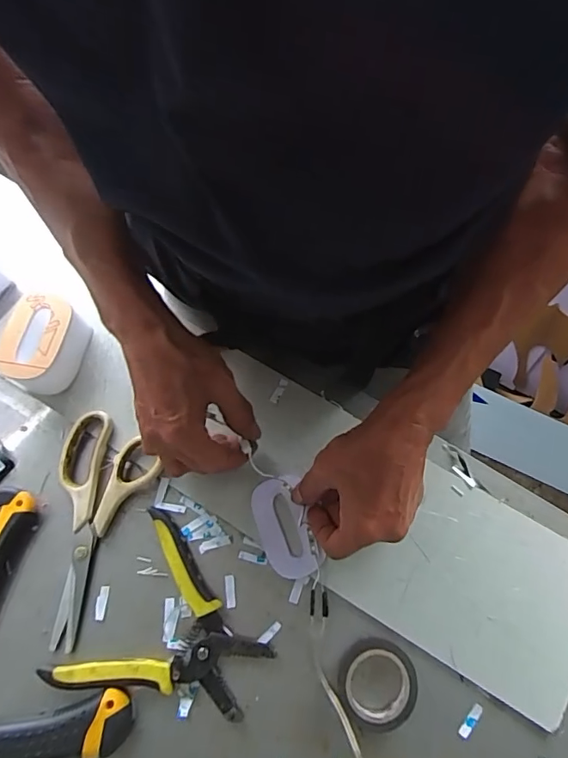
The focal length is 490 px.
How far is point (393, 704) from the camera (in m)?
0.363
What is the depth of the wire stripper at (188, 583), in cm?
38.0
